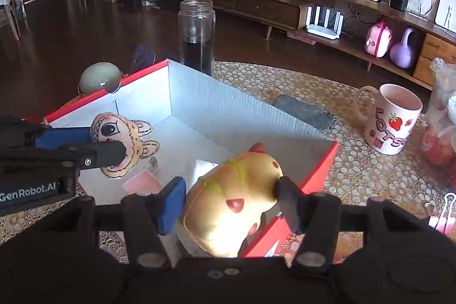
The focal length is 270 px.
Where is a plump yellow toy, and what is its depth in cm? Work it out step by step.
Location: (227, 202)
Edges: (203, 176), (260, 218)
Size in pixels = √((260 - 203)² + (218 - 176)²) = 71 px
Actual size ≈ 3.7 cm
Distance = focal length · actual size / size in pixels = 270 · 3.7 / 71 = 14.1 cm
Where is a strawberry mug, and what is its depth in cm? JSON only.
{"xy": [388, 123], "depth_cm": 37.3}
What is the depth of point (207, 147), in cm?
40.0
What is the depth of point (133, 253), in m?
0.058
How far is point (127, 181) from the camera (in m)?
0.323
